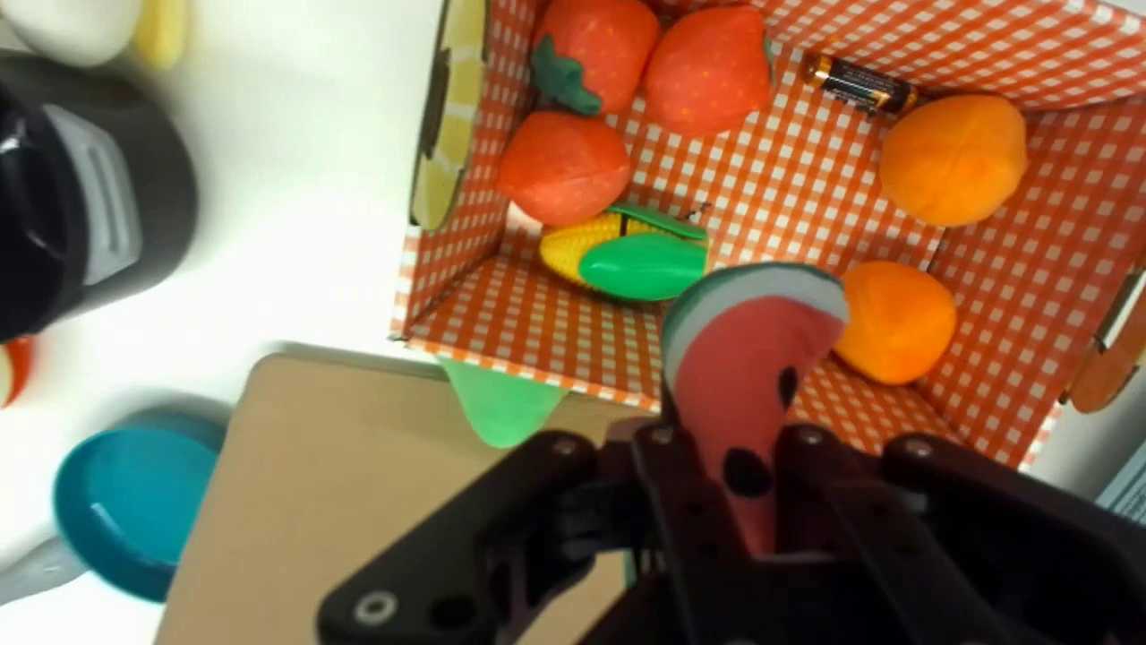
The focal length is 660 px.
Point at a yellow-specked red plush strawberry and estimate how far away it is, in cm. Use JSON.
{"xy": [705, 77], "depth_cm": 26.1}
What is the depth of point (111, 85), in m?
0.278
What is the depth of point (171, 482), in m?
0.369
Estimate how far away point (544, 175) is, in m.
0.273
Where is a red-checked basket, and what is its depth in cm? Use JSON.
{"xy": [1032, 267], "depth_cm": 27.6}
